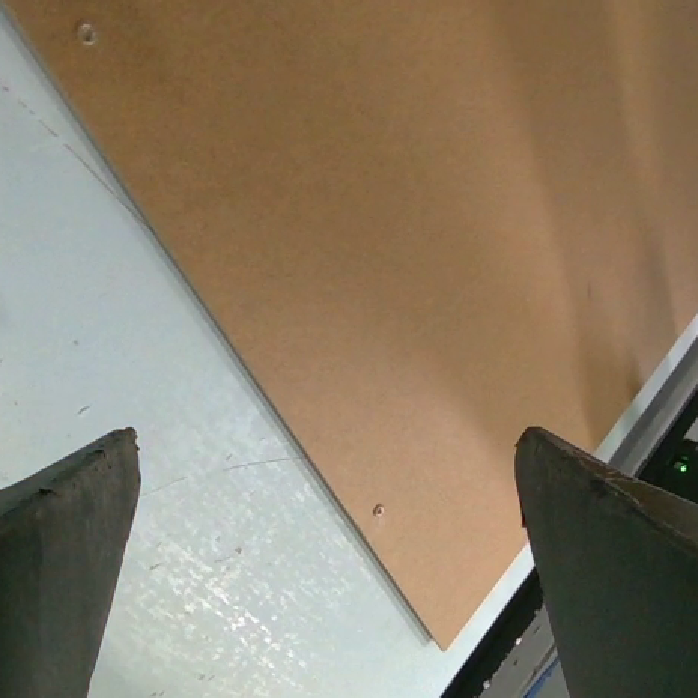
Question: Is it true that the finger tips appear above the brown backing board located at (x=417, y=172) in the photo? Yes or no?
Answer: No.

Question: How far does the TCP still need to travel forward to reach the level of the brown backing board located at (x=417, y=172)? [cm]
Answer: 11.6 cm.

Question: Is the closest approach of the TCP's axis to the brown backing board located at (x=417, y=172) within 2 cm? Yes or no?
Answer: No.

